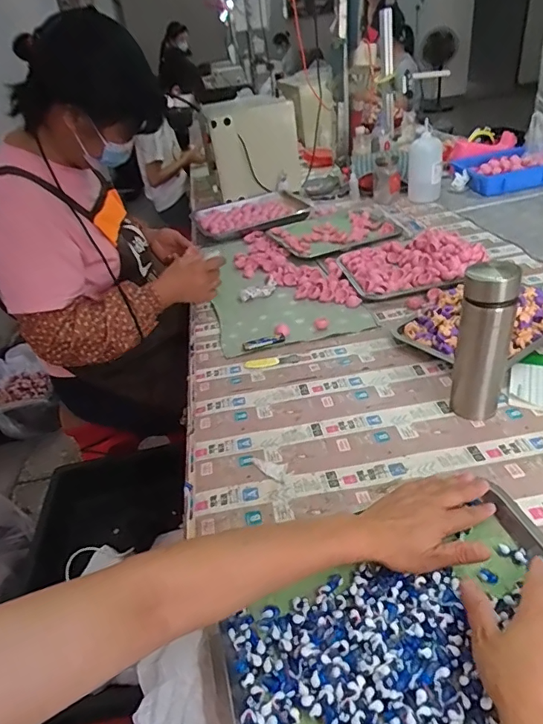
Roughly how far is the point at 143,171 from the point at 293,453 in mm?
1913

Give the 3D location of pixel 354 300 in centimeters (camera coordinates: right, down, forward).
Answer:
(16.8, -12.5, 95.7)

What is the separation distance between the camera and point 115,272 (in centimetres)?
100.0

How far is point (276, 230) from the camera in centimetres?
129.7

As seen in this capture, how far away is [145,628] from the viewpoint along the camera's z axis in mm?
344

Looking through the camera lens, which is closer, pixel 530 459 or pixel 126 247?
pixel 530 459

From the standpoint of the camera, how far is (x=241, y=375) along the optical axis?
2.663 feet

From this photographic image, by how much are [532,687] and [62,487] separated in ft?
2.815

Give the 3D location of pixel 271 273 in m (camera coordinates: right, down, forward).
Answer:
(0.001, -0.201, 1.077)

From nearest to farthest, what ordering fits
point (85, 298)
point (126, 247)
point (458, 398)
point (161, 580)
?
point (161, 580) < point (458, 398) < point (85, 298) < point (126, 247)

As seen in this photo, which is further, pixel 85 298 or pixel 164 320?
pixel 164 320

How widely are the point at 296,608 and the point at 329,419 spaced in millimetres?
285

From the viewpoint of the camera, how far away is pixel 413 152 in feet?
4.423

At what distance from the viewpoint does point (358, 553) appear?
1.463 feet

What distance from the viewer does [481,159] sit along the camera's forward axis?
1.497 metres

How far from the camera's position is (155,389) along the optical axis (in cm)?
103.5

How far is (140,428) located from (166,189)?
1.643 m

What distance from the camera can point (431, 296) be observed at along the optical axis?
3.001 feet

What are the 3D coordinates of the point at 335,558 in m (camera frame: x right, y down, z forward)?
(0.060, 0.183, 0.440)

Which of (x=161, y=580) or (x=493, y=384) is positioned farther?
(x=493, y=384)

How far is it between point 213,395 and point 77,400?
45.9 cm

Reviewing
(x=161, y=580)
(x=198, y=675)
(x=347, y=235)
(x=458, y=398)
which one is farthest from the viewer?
(x=347, y=235)

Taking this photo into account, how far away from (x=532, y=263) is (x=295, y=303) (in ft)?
1.651
